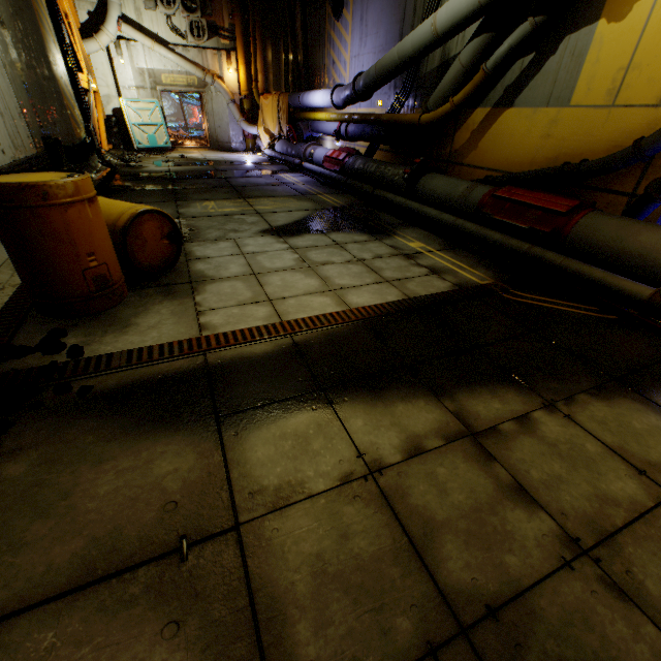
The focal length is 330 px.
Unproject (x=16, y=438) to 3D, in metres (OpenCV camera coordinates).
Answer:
(-1.90, 0.65, 2.00)

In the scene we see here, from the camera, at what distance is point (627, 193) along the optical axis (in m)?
4.76

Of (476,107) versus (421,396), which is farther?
(476,107)

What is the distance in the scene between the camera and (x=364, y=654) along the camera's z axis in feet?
4.11

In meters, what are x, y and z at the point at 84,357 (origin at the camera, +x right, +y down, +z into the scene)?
(-1.97, 0.22, 2.64)

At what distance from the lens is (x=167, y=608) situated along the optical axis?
4.42 ft

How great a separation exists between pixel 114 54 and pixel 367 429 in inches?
757

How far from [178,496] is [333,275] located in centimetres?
307

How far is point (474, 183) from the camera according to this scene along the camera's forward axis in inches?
236

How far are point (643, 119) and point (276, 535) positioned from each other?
6.55 m

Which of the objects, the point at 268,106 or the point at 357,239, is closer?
the point at 357,239

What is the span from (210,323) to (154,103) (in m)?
17.2

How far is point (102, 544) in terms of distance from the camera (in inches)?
60.4

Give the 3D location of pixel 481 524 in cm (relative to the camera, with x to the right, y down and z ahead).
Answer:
(77, 98, 167)

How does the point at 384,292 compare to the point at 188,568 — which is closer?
the point at 188,568

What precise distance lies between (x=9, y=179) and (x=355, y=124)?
9.25 m

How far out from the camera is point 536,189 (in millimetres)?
5301

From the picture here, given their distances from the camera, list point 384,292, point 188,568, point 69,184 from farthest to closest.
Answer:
1. point 384,292
2. point 69,184
3. point 188,568

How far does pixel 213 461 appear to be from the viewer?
1.92m

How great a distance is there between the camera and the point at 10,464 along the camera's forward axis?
186 cm

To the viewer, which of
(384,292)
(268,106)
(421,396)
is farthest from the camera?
(268,106)

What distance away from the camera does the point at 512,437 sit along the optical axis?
7.04 feet

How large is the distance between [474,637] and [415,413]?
1.17 m
